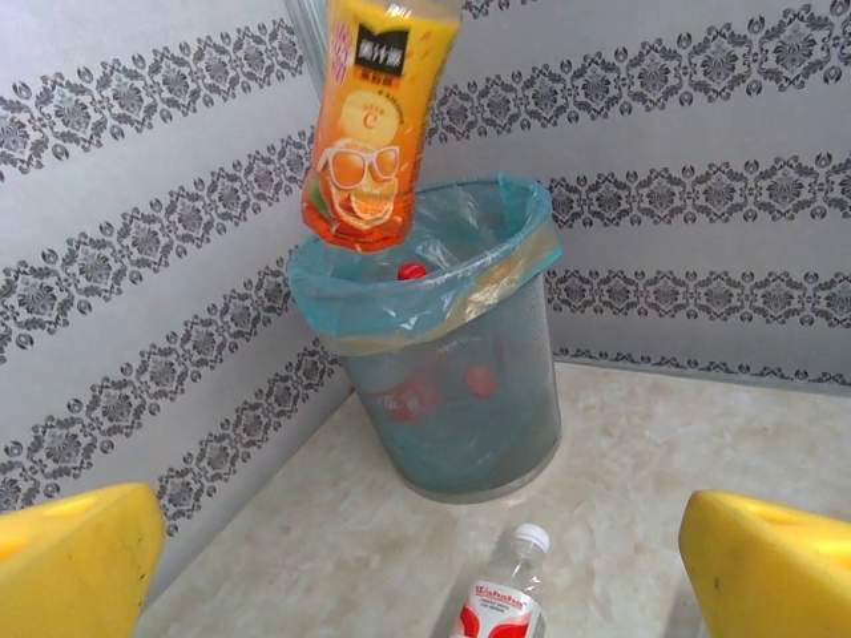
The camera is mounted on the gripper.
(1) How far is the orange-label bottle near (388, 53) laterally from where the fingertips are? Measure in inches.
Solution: left: 0.6
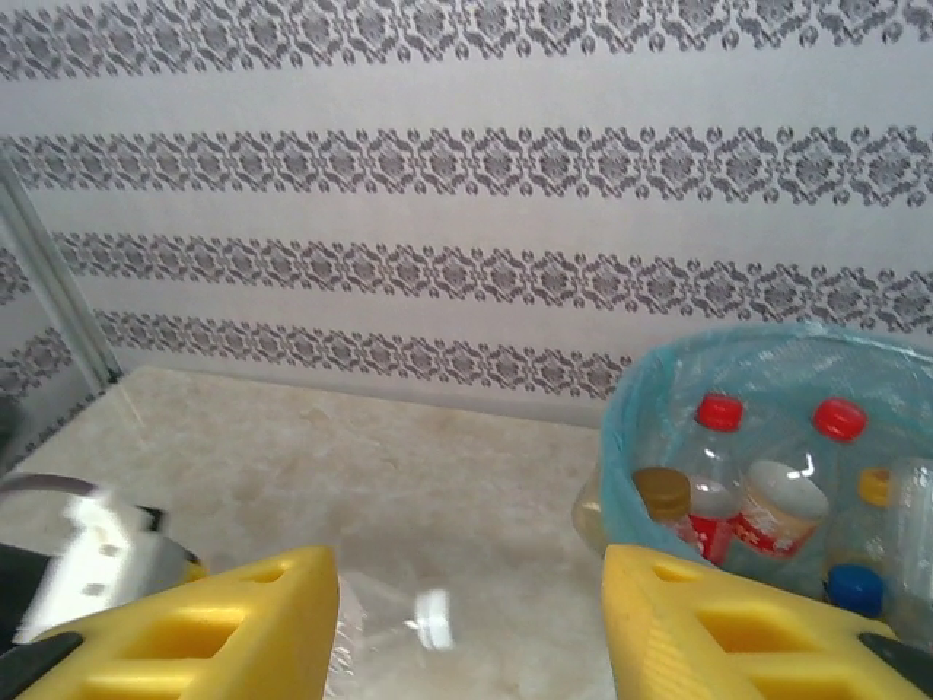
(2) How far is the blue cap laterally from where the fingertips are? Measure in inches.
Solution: right: 10.2
